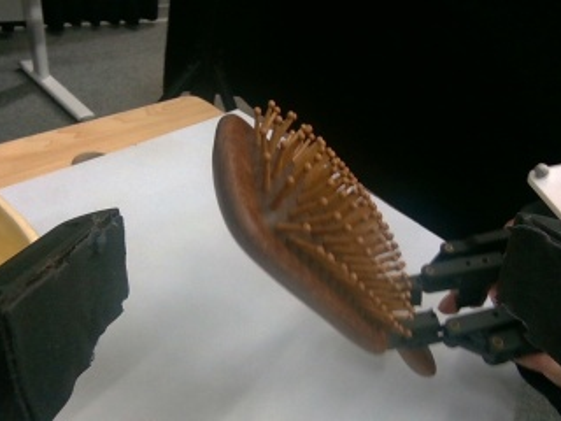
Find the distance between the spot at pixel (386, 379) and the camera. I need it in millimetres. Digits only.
335
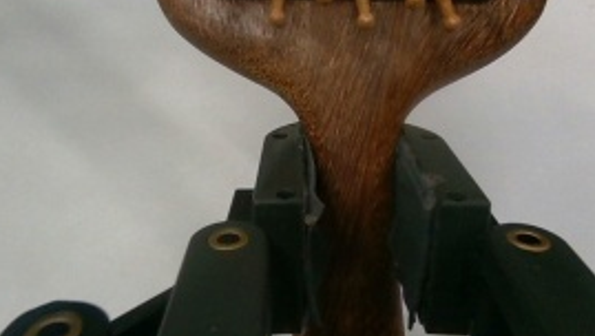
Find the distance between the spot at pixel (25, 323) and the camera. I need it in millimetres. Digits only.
59
